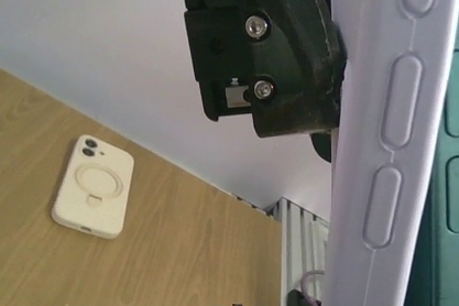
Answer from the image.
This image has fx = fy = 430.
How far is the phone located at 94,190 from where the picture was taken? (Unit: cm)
51.0 centimeters or so.
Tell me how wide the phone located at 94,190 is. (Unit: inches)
About 3.0 inches.
